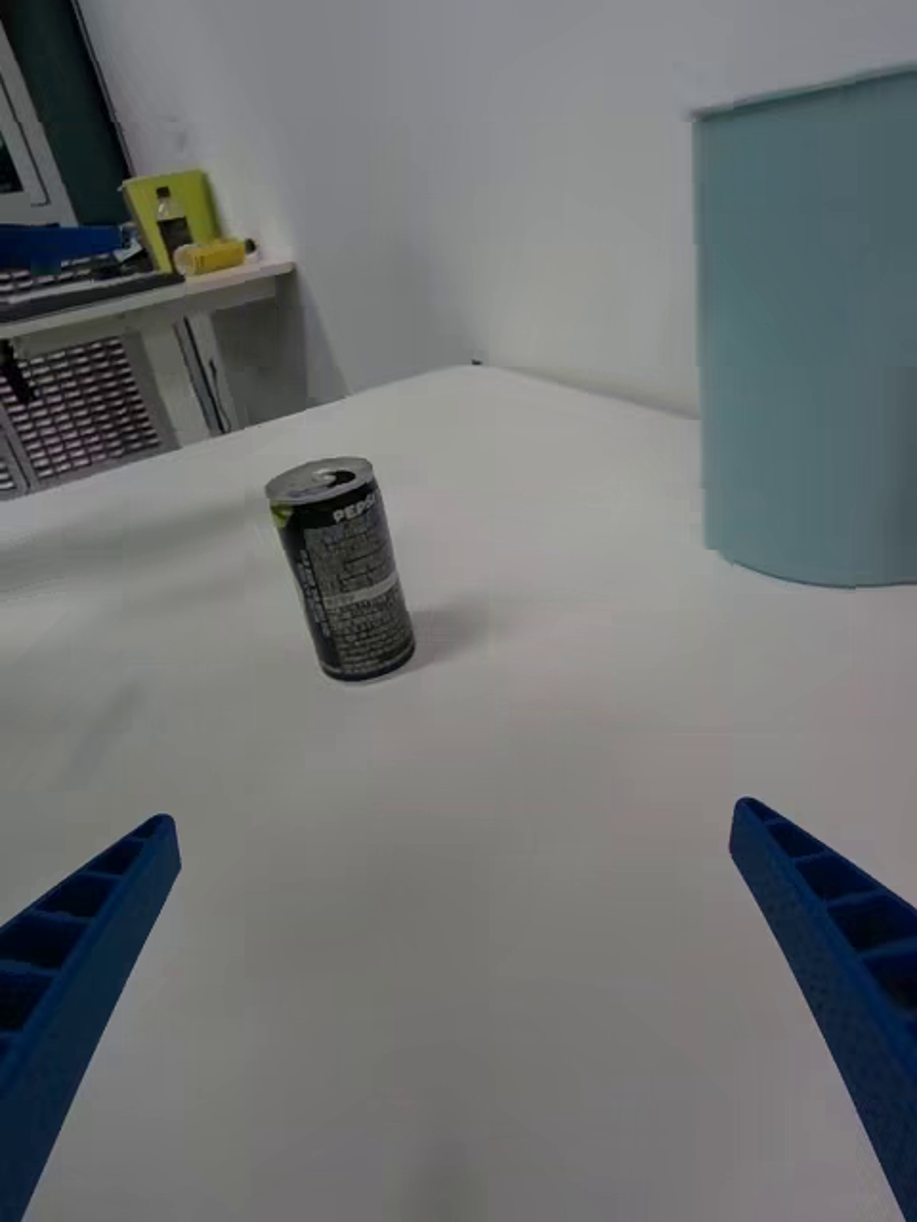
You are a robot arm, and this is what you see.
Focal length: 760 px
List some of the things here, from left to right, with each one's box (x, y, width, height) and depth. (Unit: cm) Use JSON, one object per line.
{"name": "blue plastic object", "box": [0, 815, 180, 407], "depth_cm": 9.0}
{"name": "black keyboard", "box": [0, 273, 183, 50], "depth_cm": 156.0}
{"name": "yellow box", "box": [122, 170, 100, 101], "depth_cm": 183.1}
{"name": "yellow bottle", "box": [174, 239, 82, 38], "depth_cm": 167.1}
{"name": "black soda can", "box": [266, 458, 149, 224], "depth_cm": 33.9}
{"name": "light blue bin", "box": [693, 67, 224, 519], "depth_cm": 30.8}

